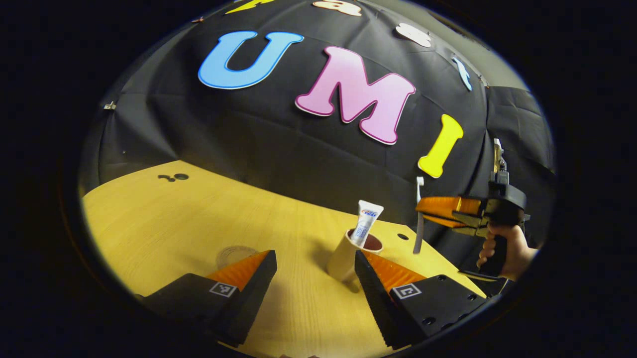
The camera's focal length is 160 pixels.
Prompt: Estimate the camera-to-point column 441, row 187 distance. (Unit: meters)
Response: 0.588

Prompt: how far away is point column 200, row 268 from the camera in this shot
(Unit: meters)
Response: 0.162

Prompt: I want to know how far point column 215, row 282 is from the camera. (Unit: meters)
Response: 0.067

